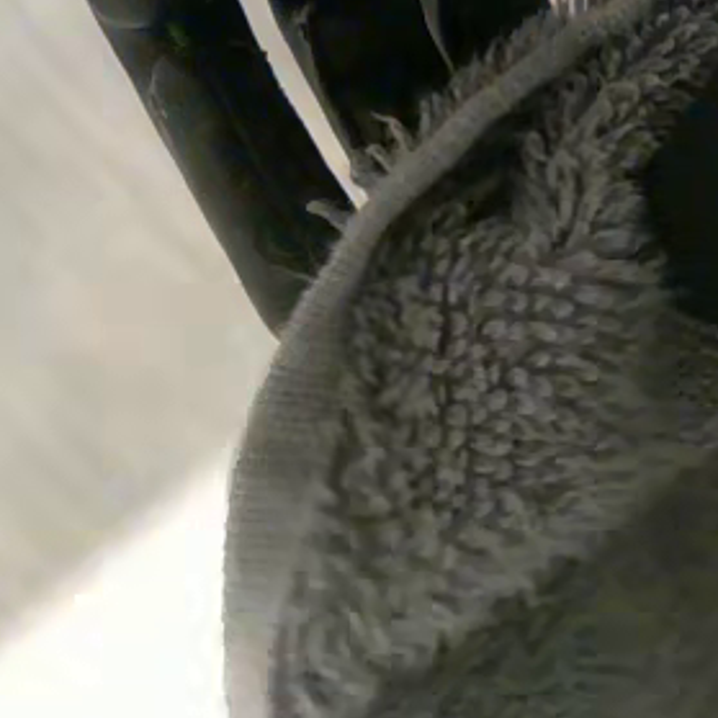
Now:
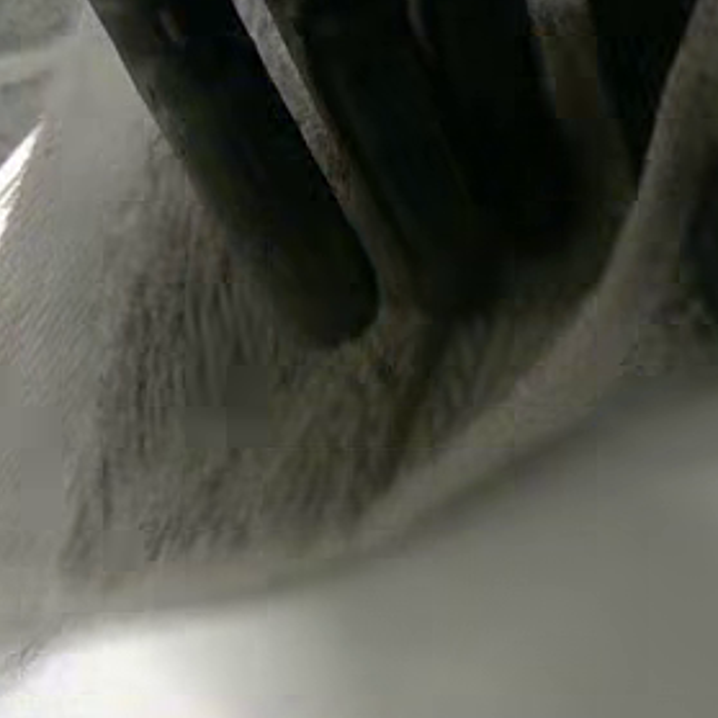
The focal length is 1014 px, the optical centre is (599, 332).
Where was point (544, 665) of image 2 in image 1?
out of view
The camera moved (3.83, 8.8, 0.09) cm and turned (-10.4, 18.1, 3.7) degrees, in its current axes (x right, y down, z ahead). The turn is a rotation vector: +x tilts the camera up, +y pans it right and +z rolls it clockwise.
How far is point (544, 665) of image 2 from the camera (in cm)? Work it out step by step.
In image 1: out of view, so can't triangulate
Estimated depth: about 12.4 cm
